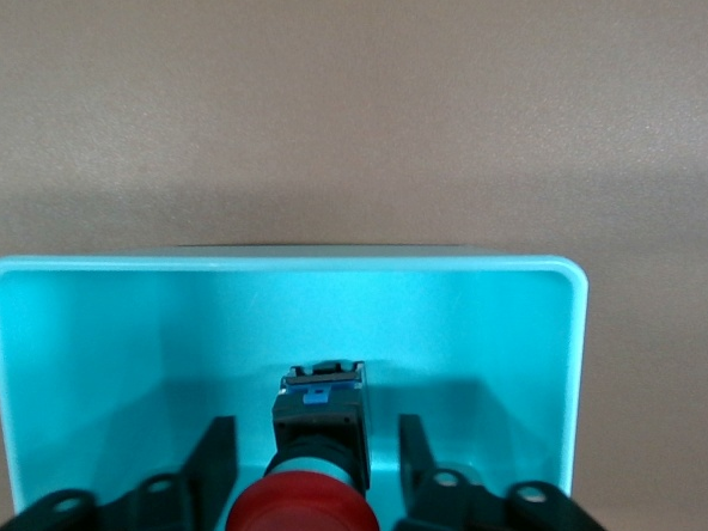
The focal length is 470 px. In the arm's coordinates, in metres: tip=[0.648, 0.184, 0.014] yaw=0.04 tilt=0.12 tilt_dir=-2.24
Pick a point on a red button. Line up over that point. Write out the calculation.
Red button: at (315, 498)
Going straight down, the gripper lands at: (325, 407)
Offset right in the picture ≈ 0.008 m (as if seen from straight overhead; perspective puts the point's pixel left of the landing spot)
Offset up in the picture ≈ 0.019 m (as if seen from straight overhead; perspective puts the point's pixel below the landing spot)
Picture right, in the arm's axes = (cos(yaw), sin(yaw)) = (cos(0.04), sin(0.04)) = (0.999, 0.040)
Picture up, in the arm's axes = (-sin(yaw), cos(yaw)) = (-0.040, 0.999)
Move = offset right × picture right + offset up × picture up = 0.008 × (0.999, 0.040) + 0.019 × (-0.040, 0.999) = (0.007, 0.019) m
Target = tip + move = (0.648, 0.184) + (0.007, 0.019) = (0.655, 0.203) m
Length of the move = √(0.007² + 0.019²) = 0.02025 m
Lined up before moving (within 0.02 m)? 0.02025 ≥ 0.02, so no
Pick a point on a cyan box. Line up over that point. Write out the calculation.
Cyan box: at (284, 263)
Going straight down, the gripper lands at: (325, 407)
Offset right in the picture ≈ 0.001 m
Offset up in the picture ≈ 0.071 m
Picture right, in the arm's axes = (cos(yaw), sin(yaw)) = (cos(0.04), sin(0.04)) = (0.999, 0.040)
Picture up, in the arm's axes = (-sin(yaw), cos(yaw)) = (-0.040, 0.999)
Move = offset right × picture right + offset up × picture up = 0.001 × (0.999, 0.040) + 0.071 × (-0.040, 0.999) = (-0.002, 0.071) m
Target = tip + move = (0.648, 0.184) + (-0.002, 0.071) = (0.646, 0.255) m
Length of the move = √((-0.002)² + 0.071²) = 0.071 m
Lined up before moving (within 0.02 m)? 0.071 ≥ 0.02, so no
